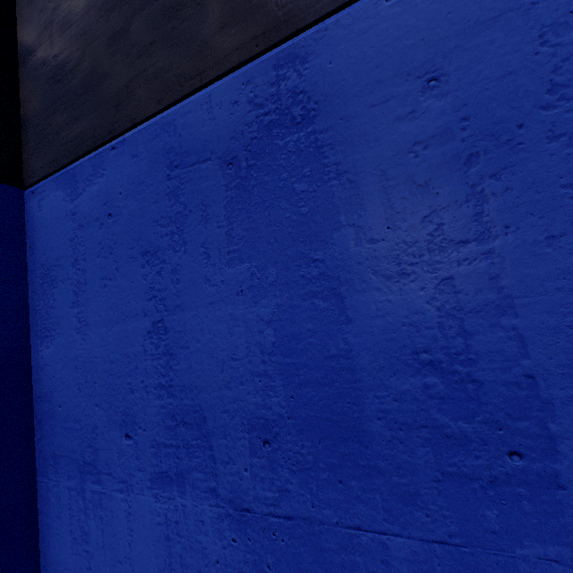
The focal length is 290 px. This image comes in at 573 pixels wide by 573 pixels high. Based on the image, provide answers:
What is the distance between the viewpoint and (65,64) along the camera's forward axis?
236 cm

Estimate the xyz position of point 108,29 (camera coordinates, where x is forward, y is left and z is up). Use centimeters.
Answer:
(215, 133, 193)

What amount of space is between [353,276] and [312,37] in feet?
4.09

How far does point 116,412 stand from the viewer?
76.0 inches

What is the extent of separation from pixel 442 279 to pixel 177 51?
83.2 inches

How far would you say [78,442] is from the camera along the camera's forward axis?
6.83ft

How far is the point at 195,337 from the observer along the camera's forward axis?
168 cm

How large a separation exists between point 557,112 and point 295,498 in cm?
194

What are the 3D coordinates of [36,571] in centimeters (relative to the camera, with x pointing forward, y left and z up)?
(217, 190, -216)

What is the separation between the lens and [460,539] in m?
1.11

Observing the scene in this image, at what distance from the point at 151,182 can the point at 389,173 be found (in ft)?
4.90

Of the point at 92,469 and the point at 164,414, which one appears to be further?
the point at 92,469

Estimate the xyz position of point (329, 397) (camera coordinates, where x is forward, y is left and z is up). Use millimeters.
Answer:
(1345, -200, -523)

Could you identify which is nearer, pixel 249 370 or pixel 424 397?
pixel 424 397

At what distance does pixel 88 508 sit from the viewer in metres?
2.01

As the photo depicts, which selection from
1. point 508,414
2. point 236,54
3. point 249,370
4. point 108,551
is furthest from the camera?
point 108,551

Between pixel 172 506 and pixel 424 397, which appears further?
pixel 172 506

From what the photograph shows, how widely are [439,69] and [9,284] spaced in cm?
324

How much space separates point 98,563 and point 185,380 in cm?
150

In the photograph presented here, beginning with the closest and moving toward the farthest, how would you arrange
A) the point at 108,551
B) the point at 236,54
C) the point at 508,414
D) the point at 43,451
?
the point at 508,414, the point at 236,54, the point at 108,551, the point at 43,451

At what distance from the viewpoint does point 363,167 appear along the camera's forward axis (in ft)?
4.35

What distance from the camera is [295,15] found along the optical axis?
1508 millimetres

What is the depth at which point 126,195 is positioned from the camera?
1.99 metres
